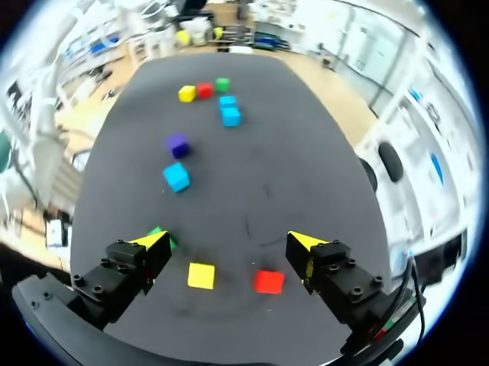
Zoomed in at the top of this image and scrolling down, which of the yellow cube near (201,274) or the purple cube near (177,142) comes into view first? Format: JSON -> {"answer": "the purple cube"}
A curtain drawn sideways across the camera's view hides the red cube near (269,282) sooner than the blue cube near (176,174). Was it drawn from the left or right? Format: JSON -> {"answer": "right"}
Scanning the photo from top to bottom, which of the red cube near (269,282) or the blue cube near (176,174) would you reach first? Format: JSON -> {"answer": "the blue cube"}
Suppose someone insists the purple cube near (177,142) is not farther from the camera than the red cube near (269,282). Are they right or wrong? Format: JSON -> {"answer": "wrong"}
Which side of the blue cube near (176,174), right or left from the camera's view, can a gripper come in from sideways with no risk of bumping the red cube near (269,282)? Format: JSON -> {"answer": "left"}
